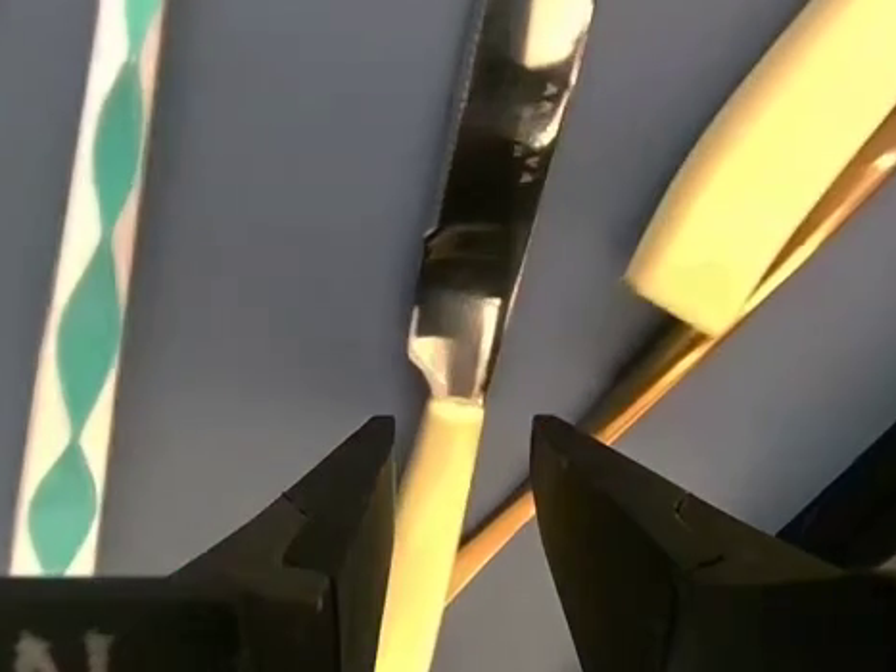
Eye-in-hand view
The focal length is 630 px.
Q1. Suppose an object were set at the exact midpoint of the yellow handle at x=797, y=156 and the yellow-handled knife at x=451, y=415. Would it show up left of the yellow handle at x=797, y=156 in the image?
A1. Yes.

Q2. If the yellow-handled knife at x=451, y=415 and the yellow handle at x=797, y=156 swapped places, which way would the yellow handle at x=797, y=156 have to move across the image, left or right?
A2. Left.

